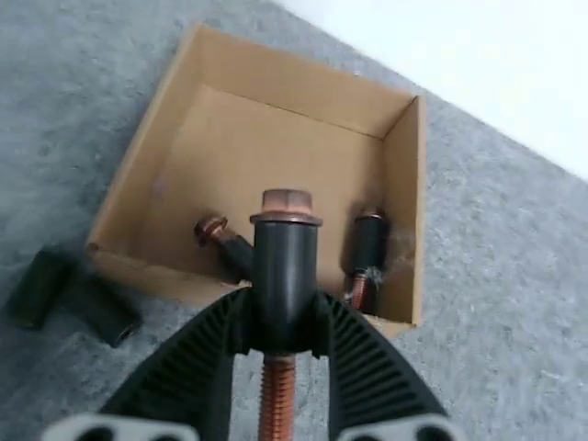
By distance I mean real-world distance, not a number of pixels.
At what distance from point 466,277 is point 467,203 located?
0.06 metres

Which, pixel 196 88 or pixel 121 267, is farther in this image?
pixel 196 88

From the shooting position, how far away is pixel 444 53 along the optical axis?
12.82 inches

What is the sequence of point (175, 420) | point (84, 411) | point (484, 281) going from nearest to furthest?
point (175, 420) < point (84, 411) < point (484, 281)

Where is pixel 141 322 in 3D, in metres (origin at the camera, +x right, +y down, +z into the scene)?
(-0.083, 0.052, 0.212)

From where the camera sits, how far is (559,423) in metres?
0.24

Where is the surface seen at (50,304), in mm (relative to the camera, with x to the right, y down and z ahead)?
(-121, 40, 197)

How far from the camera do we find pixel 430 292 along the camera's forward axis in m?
0.26

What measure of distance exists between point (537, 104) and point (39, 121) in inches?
13.72

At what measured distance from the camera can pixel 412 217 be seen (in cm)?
22.8

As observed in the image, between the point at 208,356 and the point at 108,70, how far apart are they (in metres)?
0.26

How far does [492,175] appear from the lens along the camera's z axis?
0.32 metres

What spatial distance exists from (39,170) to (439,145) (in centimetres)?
27.2

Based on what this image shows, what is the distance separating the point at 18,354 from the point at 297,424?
136 mm

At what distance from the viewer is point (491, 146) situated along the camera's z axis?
33.8 cm

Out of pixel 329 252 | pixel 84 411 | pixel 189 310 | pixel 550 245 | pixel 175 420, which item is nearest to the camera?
pixel 175 420

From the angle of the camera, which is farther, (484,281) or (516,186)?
(516,186)

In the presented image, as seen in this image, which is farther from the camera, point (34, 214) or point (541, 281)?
point (541, 281)

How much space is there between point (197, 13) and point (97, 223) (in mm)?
220

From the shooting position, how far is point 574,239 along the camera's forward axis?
1.031 feet

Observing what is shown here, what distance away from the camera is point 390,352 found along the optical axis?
96mm

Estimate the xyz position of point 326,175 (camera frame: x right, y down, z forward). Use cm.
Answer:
(1.5, -3.1, 28.1)

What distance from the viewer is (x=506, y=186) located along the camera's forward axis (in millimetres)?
321
